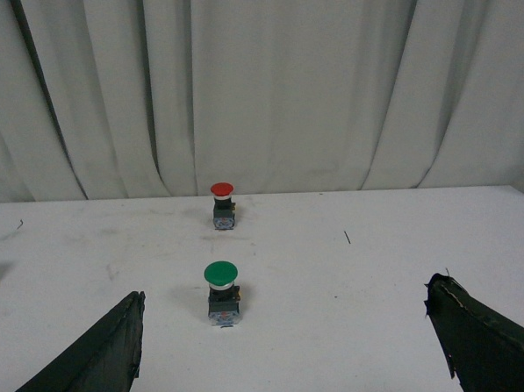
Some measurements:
forward reach from the fingertips to the green button (cm): 23
the green button left-right relation to gripper: left
